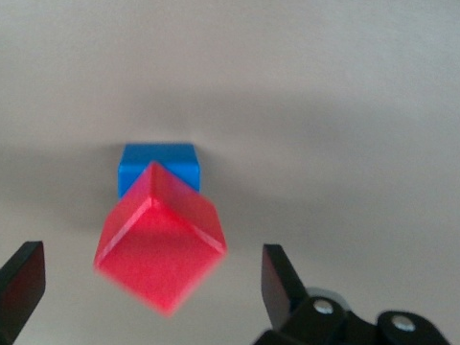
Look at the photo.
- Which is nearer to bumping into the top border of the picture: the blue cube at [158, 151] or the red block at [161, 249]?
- The blue cube
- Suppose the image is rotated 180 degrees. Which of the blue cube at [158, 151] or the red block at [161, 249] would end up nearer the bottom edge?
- The blue cube
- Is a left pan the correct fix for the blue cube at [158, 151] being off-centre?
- Yes
